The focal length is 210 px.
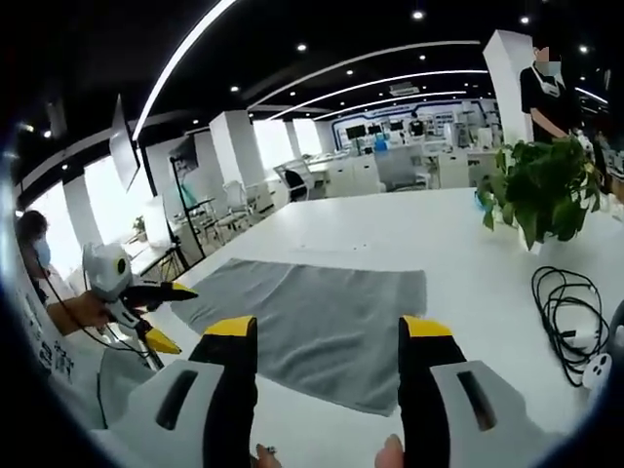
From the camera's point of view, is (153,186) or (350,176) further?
(350,176)

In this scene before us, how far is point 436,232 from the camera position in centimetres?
58.9

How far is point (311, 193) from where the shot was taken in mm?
2783

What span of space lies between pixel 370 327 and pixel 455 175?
2577mm

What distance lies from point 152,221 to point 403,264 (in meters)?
1.132

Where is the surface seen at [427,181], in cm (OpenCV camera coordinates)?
(120.4, -53.1, 212.6)

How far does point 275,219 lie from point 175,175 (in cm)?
138.6

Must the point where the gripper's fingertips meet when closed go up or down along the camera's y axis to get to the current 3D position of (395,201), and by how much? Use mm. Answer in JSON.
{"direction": "up", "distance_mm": 183}

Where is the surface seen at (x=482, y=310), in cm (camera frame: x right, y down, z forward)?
(30.0, 15.5, 28.0)

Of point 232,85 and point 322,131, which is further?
point 322,131

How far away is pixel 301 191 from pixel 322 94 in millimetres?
3818

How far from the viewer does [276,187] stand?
377.2 cm

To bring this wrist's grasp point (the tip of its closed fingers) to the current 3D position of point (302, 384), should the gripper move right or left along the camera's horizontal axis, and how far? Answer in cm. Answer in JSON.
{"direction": "left", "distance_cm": 4.3}

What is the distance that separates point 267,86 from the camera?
3566 millimetres

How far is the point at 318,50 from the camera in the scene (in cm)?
258.2

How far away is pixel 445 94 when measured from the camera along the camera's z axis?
4.614 m

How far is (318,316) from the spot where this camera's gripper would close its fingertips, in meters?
0.307

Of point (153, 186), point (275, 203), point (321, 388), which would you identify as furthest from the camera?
point (275, 203)

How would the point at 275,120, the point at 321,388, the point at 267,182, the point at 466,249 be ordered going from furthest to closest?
the point at 275,120 → the point at 267,182 → the point at 466,249 → the point at 321,388

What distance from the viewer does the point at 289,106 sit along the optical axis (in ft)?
17.540

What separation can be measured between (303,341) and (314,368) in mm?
66

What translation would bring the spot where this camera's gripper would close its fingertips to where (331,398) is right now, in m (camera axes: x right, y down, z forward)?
(0.002, 0.196, 0.101)

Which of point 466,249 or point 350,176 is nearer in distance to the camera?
point 466,249

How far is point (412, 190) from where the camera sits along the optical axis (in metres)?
2.259

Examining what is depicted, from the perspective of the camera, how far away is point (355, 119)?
5.805 meters

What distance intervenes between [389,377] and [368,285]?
0.239 metres

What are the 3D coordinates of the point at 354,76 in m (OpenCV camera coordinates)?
(0.767, -3.664, 3.989)
